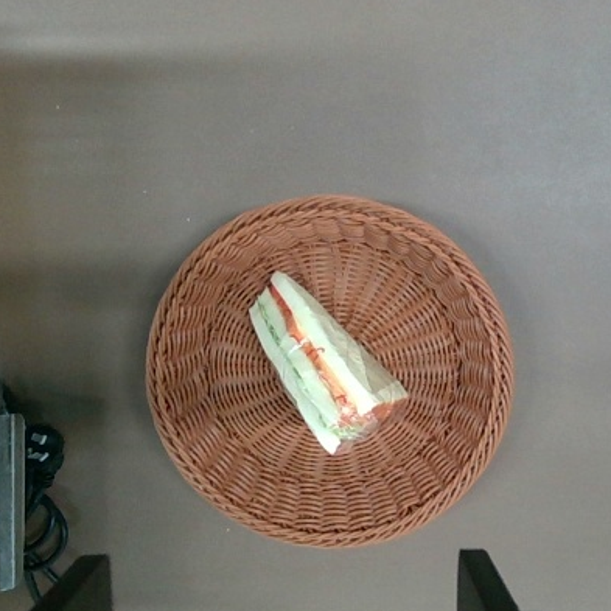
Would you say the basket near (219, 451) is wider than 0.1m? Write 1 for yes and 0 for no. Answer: 1
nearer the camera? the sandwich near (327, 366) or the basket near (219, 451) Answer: sandwich
